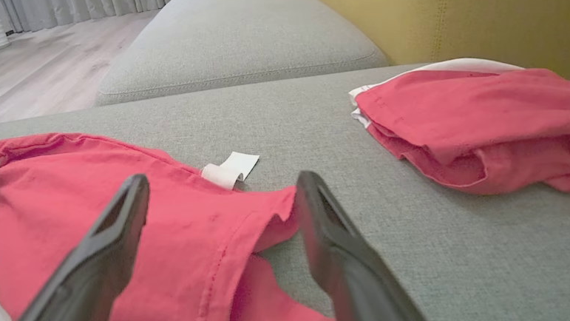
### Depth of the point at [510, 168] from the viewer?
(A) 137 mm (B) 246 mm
B

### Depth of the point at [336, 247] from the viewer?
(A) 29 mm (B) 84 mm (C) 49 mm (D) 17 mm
B

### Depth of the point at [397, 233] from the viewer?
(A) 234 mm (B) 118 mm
A

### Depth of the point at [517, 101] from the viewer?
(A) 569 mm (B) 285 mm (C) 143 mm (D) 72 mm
B

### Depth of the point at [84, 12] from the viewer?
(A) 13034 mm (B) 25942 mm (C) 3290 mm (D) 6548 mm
C

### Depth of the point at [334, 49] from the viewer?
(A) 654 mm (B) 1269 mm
A

